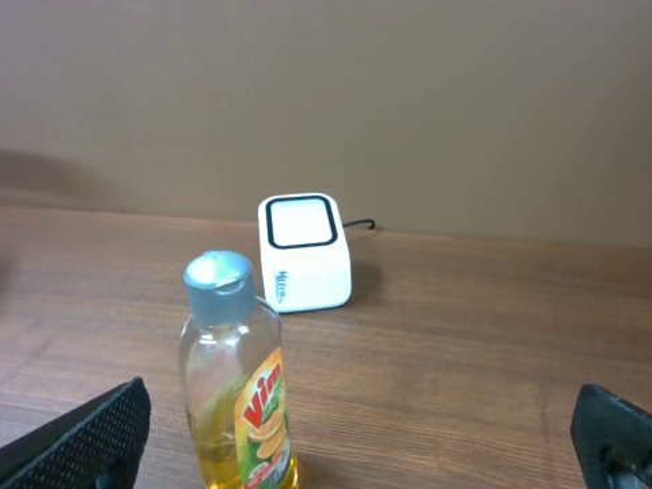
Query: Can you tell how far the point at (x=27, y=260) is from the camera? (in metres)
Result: ~0.601 metres
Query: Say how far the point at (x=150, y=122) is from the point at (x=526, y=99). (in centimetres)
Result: ~52.1 centimetres
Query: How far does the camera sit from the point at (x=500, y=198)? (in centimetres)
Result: ~57.6 centimetres
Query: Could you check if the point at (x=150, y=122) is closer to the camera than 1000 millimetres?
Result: yes
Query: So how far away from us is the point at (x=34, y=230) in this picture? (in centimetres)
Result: ~69.2 centimetres
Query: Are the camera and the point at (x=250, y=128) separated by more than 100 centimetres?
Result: no
